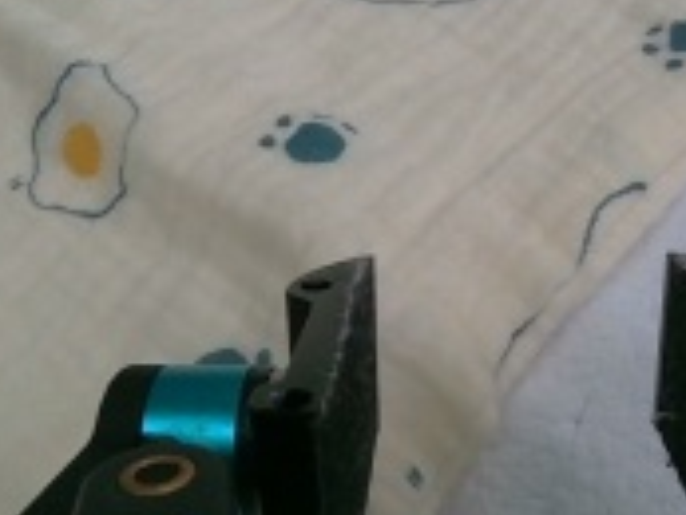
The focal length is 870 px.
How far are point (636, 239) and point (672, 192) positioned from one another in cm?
1.3

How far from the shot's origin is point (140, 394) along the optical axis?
0.08m

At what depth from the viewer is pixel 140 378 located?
0.275ft

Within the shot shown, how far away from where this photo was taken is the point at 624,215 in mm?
147

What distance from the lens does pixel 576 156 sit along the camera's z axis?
156 mm

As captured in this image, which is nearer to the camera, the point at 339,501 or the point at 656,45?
the point at 339,501

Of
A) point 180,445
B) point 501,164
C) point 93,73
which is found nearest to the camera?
point 180,445

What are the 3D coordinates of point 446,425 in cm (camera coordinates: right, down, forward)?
(1.6, 2.6, 12.9)

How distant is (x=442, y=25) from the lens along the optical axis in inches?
7.08

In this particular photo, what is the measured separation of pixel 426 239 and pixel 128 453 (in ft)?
0.28

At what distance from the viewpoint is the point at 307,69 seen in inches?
6.96

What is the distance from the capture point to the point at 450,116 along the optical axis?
16.5 cm

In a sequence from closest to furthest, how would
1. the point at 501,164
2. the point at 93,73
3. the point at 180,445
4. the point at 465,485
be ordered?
the point at 180,445 → the point at 465,485 → the point at 501,164 → the point at 93,73

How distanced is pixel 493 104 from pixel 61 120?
0.08m

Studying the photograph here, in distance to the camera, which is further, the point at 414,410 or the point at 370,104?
the point at 370,104

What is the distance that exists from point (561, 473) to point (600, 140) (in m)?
0.07

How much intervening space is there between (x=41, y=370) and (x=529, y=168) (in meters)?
0.09

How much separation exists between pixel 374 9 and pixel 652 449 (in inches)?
4.28

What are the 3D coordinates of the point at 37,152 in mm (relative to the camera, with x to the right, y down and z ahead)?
(-57, -20, 171)

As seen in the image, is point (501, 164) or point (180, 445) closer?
point (180, 445)

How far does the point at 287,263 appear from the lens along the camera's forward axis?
0.15 meters

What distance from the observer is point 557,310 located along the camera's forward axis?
0.453 feet

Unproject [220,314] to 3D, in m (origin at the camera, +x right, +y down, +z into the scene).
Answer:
(-0.020, 0.010, 0.145)
